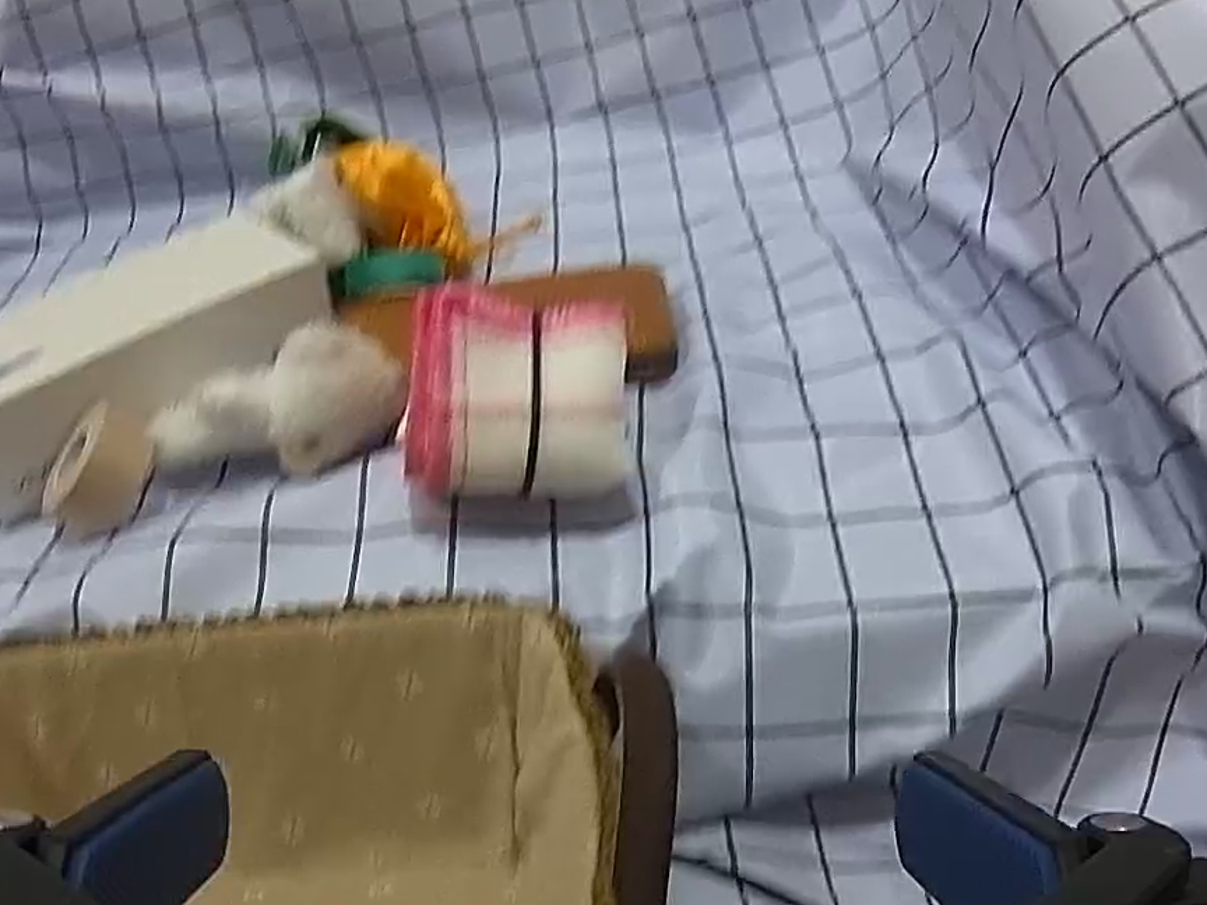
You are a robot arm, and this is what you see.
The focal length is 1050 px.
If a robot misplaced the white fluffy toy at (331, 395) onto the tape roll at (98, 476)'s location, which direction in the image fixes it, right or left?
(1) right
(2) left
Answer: 1
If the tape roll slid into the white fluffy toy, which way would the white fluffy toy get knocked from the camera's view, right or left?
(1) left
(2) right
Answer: 2
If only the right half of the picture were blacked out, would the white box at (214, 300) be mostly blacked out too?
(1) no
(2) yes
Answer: 1
